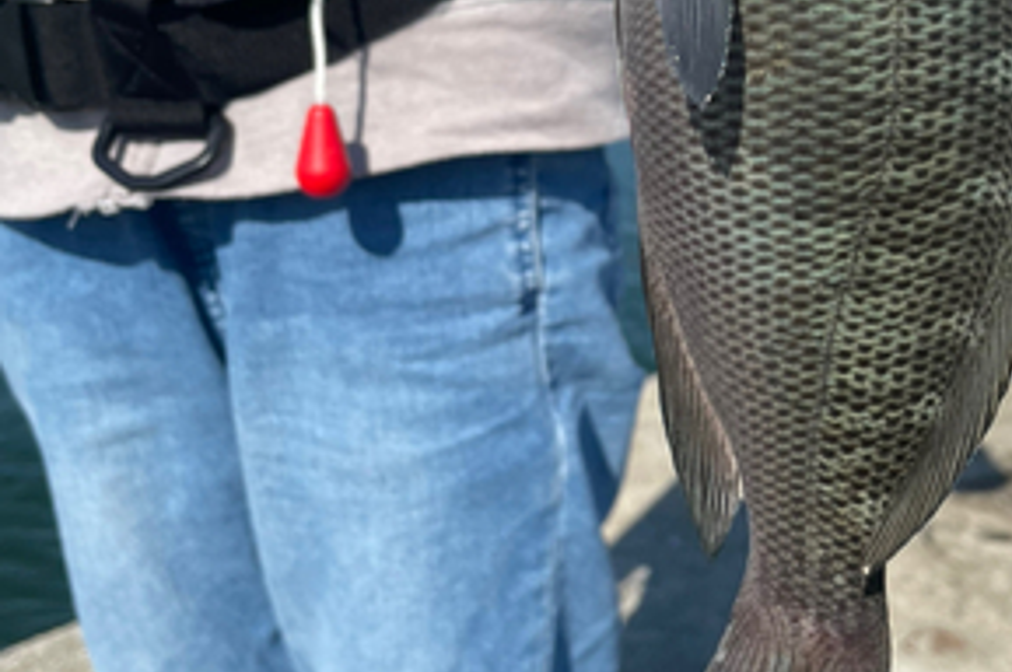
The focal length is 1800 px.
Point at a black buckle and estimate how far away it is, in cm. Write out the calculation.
Pixel: (173, 176)
Endpoints: (92, 159), (229, 148)
Apparent span = sqrt((229 - 92)^2 + (159 - 148)^2) = 137 px
Physical span: about 5.2 cm
Depth = focal length * physical span / apparent span = 1800 * 5.2 / 137 = 68.3 cm
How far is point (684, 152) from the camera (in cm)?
48.6
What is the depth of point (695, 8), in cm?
45.3
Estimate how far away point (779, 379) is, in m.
0.497
